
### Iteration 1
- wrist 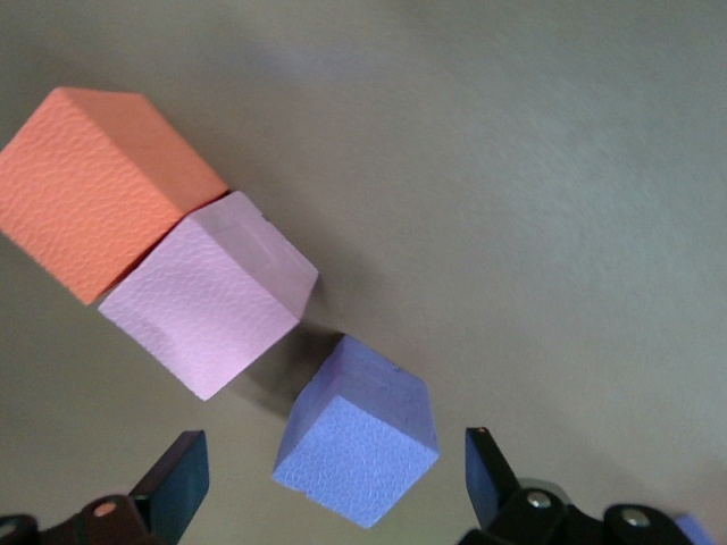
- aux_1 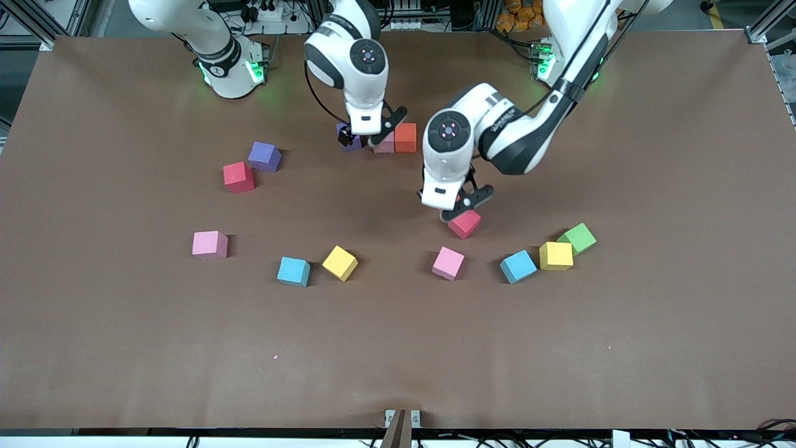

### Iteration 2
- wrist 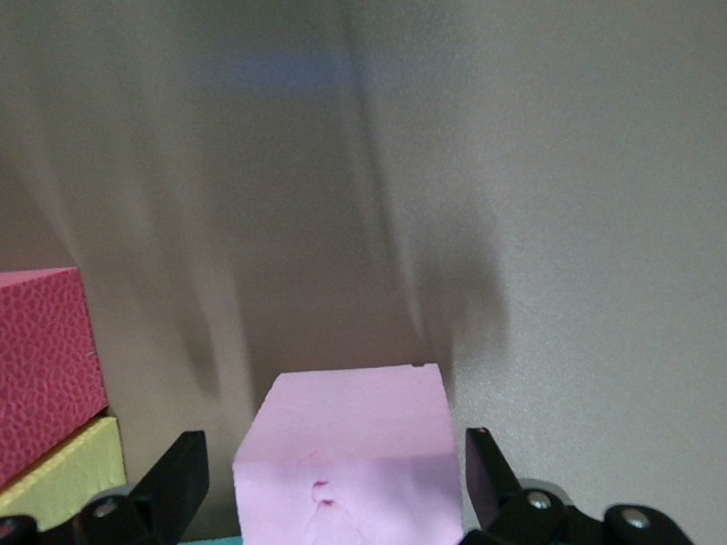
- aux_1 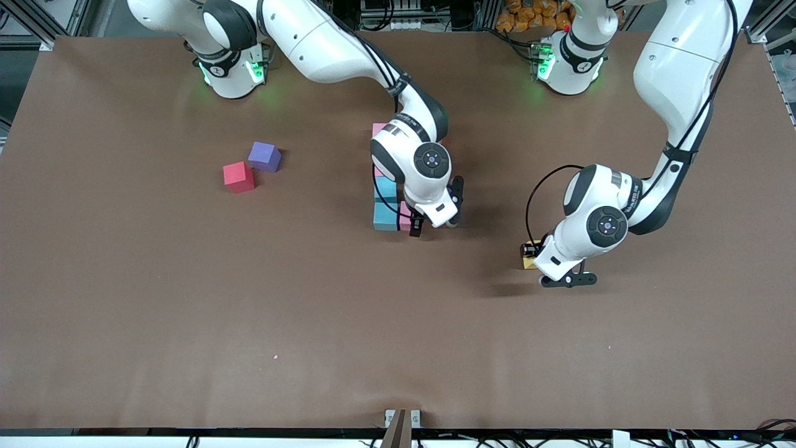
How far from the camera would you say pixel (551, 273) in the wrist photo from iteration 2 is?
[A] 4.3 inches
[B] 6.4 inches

[B] 6.4 inches

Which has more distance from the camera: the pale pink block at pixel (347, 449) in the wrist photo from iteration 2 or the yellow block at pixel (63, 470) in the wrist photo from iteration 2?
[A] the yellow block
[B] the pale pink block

[A] the yellow block

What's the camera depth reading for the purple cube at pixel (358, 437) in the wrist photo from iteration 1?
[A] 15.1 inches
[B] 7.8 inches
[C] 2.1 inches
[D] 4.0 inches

[B] 7.8 inches

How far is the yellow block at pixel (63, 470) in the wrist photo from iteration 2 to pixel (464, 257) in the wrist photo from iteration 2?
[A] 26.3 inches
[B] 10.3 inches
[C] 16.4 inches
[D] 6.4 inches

[D] 6.4 inches

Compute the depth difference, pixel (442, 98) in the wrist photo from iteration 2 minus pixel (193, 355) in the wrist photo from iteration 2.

-1.0 inches.

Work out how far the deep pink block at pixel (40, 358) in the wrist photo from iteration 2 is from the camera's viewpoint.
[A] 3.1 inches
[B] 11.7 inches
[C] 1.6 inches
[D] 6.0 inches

[D] 6.0 inches

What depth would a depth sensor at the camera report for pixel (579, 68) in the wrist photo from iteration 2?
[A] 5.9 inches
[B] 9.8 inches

[A] 5.9 inches

